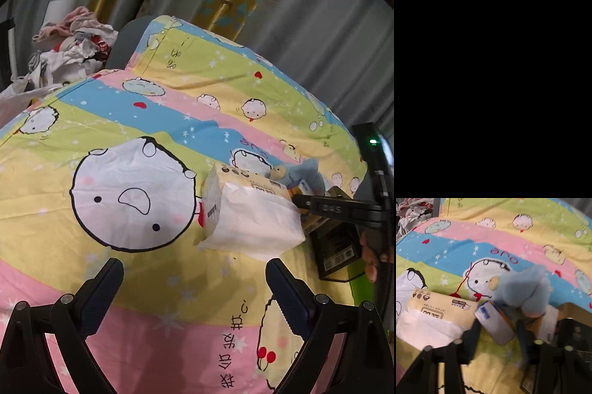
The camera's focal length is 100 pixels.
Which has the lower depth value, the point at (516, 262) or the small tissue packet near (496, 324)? The small tissue packet near (496, 324) is in front.
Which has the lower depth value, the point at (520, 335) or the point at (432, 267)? The point at (520, 335) is in front.
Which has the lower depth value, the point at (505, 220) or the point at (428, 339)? The point at (428, 339) is in front.
